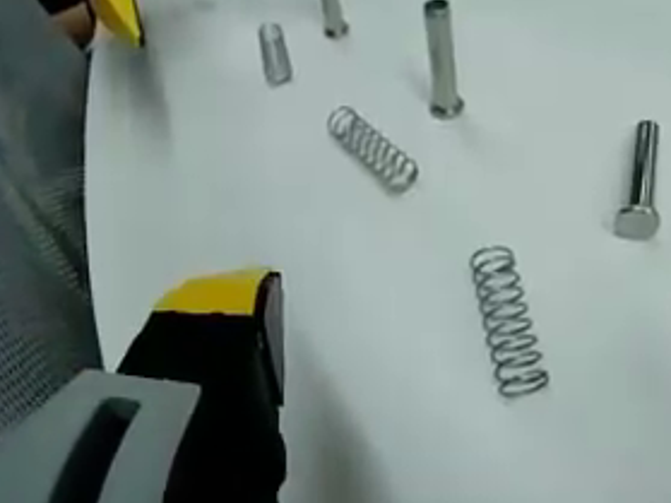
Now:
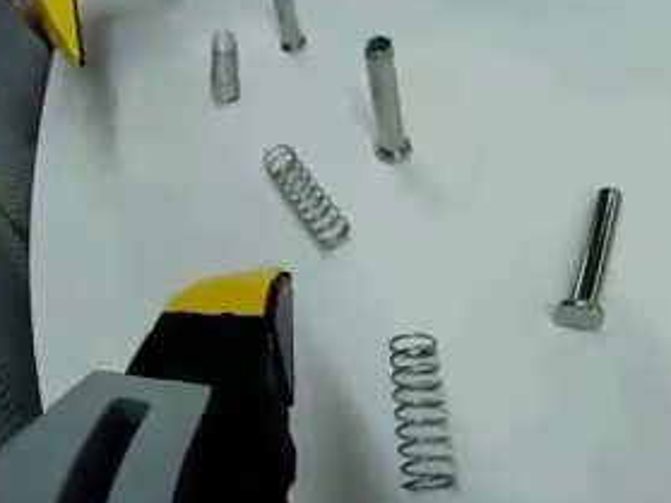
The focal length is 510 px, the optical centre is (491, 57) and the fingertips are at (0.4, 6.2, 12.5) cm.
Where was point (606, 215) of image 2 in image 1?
[646, 142]
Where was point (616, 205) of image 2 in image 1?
[655, 134]
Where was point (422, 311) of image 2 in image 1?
[494, 234]
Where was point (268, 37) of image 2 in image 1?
[311, 27]
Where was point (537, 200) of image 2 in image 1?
[583, 138]
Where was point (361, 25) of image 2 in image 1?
[399, 12]
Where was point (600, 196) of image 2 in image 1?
[639, 126]
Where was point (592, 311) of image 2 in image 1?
[649, 215]
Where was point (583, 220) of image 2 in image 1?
[627, 145]
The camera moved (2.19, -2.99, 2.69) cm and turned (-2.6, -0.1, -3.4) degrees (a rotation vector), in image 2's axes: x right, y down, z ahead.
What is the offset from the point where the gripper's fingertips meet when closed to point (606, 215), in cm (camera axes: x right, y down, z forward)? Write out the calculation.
Same point in image 1: (646, 142)
Lens distortion: small
With the camera's turn undone = (646, 142) rotated by (2.6, 0.1, 3.4) degrees = (641, 127)
Disparity in y = 127 - 215 = -88 px
Pixels from centre = 127 - 57 = 70 px
Depth = (focal length * move down - pixels from centre * move ahead) / disparity = (510 * (-2.99) - 70 * 2.69) / (-88) = (-1524.9 - 188.3) / (-88) = -1713.2 / (-88) = 19.5 cm
Right of the camera: about 4.6 cm
Down from the camera: about 6.3 cm
From the fingertips = (right, down, depth) - fingertips = (4.6, 6.3, 19.5) - (0.4, 6.2, 12.5) = (4.2, 0.1, 7.0) cm
Between the fingers? no
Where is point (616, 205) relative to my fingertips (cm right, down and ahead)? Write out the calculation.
Same point in image 1: (655, 134)
Lens distortion: small
With the camera's turn undone = (655, 134) rotated by (2.6, 0.1, 3.4) degrees = (651, 120)
Disparity in y = 120 - 205 = -85 px
Pixels from centre = 120 - 57 = 63 px
Depth = (focal length * move down - pixels from centre * move ahead) / disparity = (510 * (-2.99) - 63 * 2.69) / (-85) = (-1524.9 - 169.47) / (-85) = -1694.37 / (-85) = 19.9 cm
Right of the camera: about 5.2 cm
Down from the camera: about 6.1 cm
From the fingertips = (right, down, depth) - fingertips = (5.2, 6.1, 19.9) - (0.4, 6.2, 12.5) = (4.8, -0.1, 7.4) cm
Between the fingers? no
